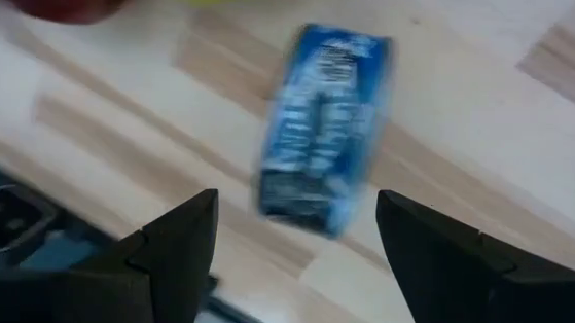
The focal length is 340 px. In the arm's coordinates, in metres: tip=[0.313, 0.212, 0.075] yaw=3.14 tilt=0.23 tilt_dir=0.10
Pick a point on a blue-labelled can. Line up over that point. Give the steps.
Blue-labelled can: at (323, 132)
Going straight down, the gripper lands at: (299, 201)
Gap right in the picture: about 0.006 m
Gap up in the picture: about 0.023 m
Picture right, in the arm's axes = (cos(yaw), sin(yaw)) = (cos(3.14), sin(3.14)) = (-1.000, 0.002)
Picture up, in the arm's axes = (-sin(yaw), cos(yaw)) = (-0.002, -1.000)
Move = gap right * picture right + gap up * picture up = 0.006 * (-1.000, 0.002) + 0.023 * (-0.002, -1.000) = (-0.006, -0.023) m
Goal = tip + move = (0.313, 0.212) + (-0.006, -0.023) = (0.307, 0.189) m
Distance to move = sqrt((-0.006)^2 + (-0.023)^2) = 0.024 m
Lined up before the move (within 0.02 m)? 0.024 >= 0.02, so no
